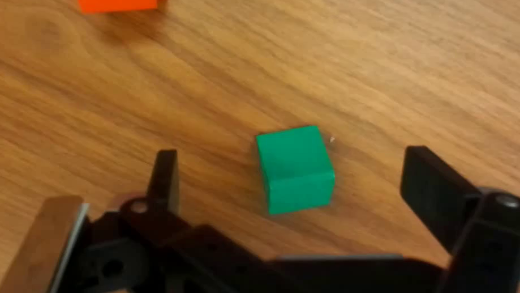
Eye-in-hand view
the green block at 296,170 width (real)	3.1 cm
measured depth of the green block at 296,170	17.9 cm
